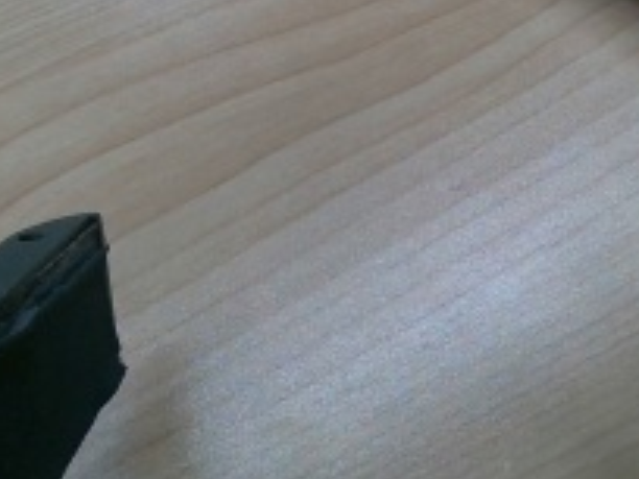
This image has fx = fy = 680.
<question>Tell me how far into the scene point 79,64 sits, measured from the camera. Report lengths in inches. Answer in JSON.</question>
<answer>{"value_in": 5.9}</answer>
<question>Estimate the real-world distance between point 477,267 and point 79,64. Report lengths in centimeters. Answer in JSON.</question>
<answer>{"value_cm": 9.6}</answer>
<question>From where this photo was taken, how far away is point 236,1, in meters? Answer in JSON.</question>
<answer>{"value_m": 0.158}</answer>
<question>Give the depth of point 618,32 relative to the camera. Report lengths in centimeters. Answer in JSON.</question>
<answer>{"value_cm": 15.1}</answer>
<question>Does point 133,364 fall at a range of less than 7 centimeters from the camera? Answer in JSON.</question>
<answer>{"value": false}</answer>
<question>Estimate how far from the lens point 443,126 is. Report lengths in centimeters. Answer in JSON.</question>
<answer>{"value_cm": 14.1}</answer>
